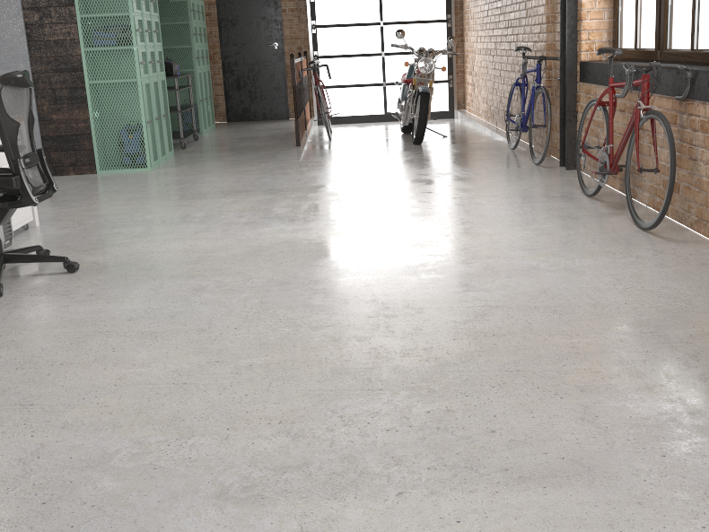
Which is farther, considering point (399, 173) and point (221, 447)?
point (399, 173)

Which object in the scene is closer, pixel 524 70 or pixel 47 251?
pixel 47 251

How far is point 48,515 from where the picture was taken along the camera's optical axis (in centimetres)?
211

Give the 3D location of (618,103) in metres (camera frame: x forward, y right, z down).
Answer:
(5.55, 1.89, -1.16)

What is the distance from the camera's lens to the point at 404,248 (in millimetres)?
4478

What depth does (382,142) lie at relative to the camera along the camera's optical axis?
31.4ft

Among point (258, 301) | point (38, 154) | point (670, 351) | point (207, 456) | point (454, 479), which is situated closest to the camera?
point (454, 479)

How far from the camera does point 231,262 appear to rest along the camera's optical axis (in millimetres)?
4413

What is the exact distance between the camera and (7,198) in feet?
13.7

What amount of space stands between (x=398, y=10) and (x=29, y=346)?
10.3 m

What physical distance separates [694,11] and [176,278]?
353 centimetres

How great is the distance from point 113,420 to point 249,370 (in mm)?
515

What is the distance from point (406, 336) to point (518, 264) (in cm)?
113

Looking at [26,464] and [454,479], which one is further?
[26,464]

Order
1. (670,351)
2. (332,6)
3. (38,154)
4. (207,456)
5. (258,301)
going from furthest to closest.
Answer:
(332,6) > (38,154) > (258,301) > (670,351) > (207,456)

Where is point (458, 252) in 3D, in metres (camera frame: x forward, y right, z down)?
(4.34, 0.57, -0.07)

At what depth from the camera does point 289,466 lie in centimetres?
226

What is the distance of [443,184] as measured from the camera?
6.37 m

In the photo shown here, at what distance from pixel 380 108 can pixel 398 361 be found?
33.7ft

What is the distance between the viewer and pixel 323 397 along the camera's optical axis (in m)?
2.67

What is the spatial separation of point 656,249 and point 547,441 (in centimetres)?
222

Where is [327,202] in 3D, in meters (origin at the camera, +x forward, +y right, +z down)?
(5.92, -0.20, -0.48)

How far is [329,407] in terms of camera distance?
2600mm
